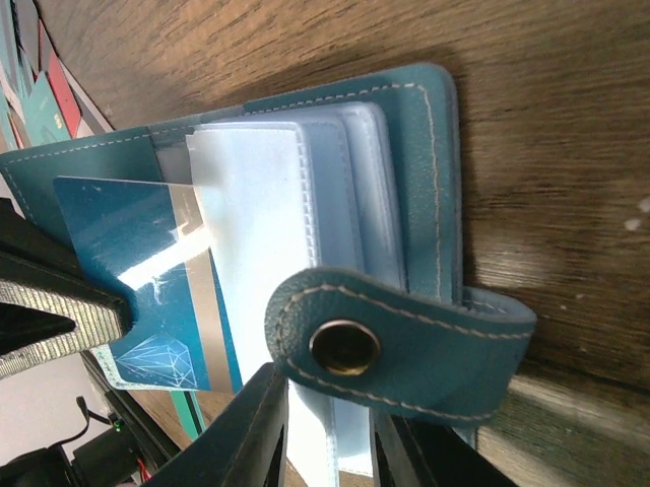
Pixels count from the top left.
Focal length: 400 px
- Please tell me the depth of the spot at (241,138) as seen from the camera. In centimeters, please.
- It's about 8.2 cm away.
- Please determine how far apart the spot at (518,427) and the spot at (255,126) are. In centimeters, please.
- Somewhere around 8.0 cm.
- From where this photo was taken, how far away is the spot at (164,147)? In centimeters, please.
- Approximately 11.8 cm.
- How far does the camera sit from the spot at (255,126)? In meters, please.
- Approximately 0.077 m.
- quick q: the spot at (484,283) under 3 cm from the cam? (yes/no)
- No
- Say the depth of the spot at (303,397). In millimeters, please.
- About 89 mm.
